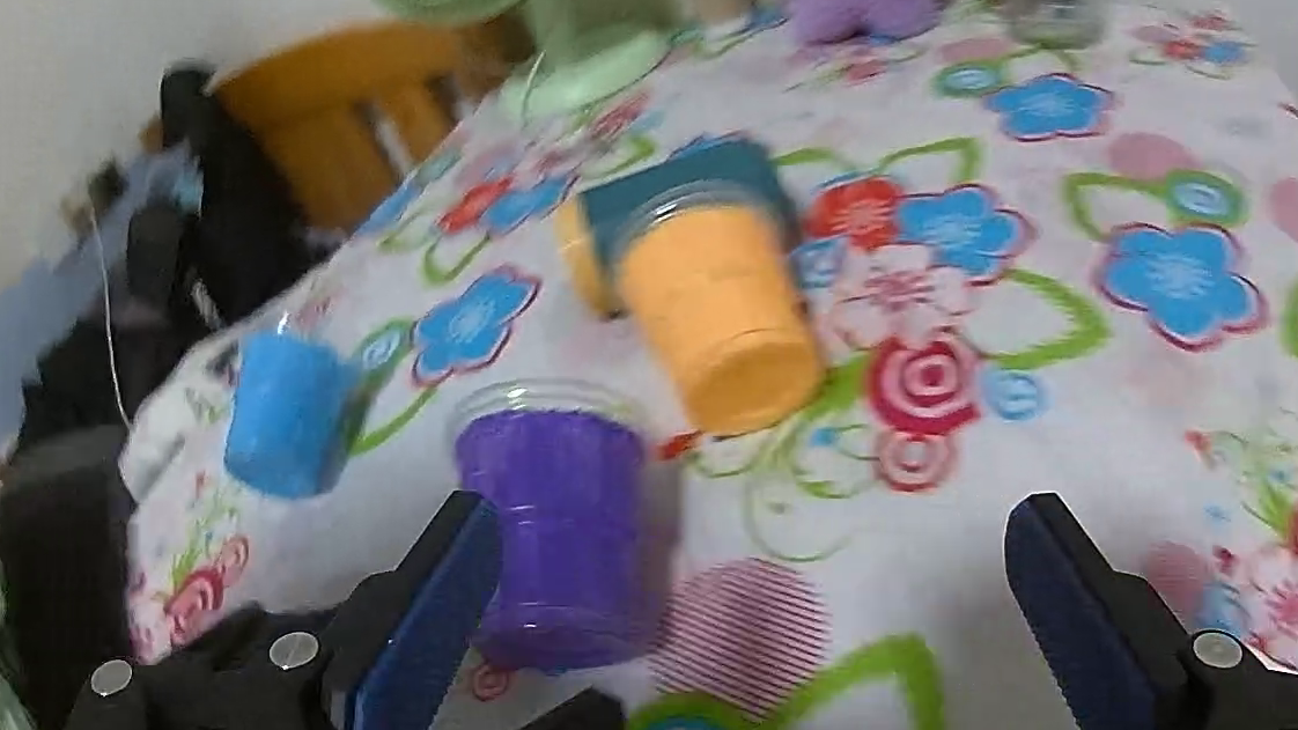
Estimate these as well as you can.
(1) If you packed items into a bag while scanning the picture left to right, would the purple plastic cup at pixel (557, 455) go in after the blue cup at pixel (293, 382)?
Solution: yes
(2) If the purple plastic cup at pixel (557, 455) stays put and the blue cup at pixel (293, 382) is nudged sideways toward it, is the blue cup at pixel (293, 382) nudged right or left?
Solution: right
